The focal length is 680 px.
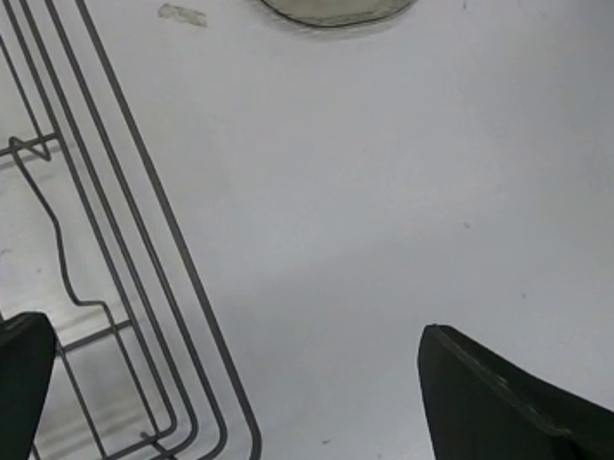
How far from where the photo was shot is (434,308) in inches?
17.47

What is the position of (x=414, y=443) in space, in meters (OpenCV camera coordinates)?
(0.066, 0.133, 0.421)

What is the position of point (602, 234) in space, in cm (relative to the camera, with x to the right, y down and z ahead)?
(21.1, 0.4, 50.0)

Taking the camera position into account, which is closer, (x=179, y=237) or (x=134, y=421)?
(x=134, y=421)

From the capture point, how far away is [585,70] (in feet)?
1.716

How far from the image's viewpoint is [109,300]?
377 mm

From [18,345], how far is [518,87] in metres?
0.443

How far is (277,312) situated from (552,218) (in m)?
0.213

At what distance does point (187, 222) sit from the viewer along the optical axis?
40.1 centimetres

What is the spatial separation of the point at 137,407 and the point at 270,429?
0.079 m

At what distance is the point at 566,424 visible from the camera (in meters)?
0.089

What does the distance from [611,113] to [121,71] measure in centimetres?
35.7

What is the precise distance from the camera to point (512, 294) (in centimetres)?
46.6

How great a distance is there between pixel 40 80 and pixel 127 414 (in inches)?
7.80

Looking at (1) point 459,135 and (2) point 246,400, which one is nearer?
(2) point 246,400

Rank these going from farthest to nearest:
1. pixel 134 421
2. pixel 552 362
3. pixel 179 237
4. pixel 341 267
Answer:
pixel 552 362
pixel 341 267
pixel 179 237
pixel 134 421

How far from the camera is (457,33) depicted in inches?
19.35

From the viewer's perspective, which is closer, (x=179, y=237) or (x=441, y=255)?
(x=179, y=237)

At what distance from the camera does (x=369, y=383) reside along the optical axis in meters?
0.419

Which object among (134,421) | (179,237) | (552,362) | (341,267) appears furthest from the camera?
(552,362)

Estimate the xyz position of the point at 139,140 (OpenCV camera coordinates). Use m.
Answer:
(-0.100, -0.053, 0.400)

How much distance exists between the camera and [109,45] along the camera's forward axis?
405 mm

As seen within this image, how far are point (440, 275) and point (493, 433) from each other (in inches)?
13.86
